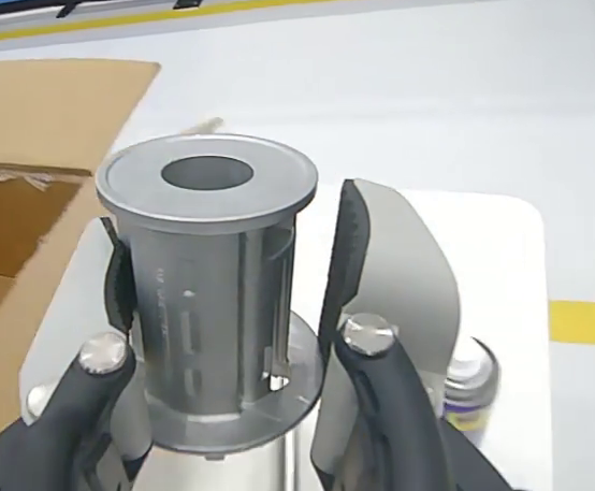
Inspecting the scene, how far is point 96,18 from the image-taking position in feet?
8.12

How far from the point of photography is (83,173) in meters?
0.35

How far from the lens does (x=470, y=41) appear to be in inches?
70.23

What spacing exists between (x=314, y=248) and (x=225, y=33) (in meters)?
1.86

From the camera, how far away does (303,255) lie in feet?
1.56

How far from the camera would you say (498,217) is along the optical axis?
1.545 ft

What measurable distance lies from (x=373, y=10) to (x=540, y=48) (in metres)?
0.68

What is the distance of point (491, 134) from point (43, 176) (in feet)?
4.36

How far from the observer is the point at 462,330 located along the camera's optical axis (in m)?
0.41

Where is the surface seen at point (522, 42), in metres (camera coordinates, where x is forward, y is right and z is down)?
(1.742, 0.751, -0.666)

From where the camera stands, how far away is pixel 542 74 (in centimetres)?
160.2

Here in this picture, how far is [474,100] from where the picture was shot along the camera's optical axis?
1568mm

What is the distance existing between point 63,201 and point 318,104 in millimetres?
1366

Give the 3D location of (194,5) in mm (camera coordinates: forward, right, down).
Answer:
(2347, -503, -1114)

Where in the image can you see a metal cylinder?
(206, 275)
